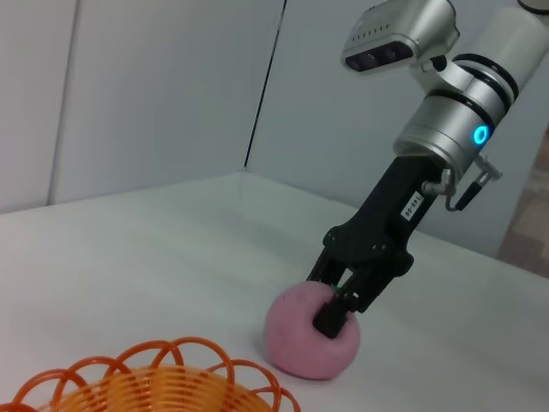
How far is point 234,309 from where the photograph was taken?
0.486 metres

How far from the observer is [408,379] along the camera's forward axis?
0.449 m

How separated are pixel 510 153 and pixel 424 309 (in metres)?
0.280

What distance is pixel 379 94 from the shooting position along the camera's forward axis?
2.665 ft

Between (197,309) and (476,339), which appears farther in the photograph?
(476,339)

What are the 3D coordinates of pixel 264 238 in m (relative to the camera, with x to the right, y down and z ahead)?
(-0.011, 0.034, 0.661)

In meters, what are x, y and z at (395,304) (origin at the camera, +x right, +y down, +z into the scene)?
(0.110, 0.089, 0.574)

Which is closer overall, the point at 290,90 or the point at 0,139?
the point at 0,139

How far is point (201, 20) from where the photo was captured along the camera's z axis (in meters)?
0.690

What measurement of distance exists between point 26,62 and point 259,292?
26.7 centimetres

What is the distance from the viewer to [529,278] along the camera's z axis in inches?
29.40

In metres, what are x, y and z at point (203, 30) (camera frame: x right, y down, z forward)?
(-0.078, -0.193, 0.700)

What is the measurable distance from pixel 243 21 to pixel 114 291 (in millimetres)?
417

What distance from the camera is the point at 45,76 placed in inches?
21.00

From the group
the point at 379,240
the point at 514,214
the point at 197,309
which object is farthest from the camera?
the point at 514,214

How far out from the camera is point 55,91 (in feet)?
1.805

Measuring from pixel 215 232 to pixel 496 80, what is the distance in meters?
0.315

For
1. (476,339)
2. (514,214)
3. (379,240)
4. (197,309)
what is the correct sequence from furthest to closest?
(514,214), (476,339), (197,309), (379,240)

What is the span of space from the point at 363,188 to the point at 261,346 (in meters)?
0.442

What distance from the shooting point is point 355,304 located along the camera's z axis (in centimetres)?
40.2

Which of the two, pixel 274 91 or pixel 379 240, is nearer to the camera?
pixel 379 240

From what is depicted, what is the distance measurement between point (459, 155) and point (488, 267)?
1.234ft

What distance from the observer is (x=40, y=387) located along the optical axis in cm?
34.4
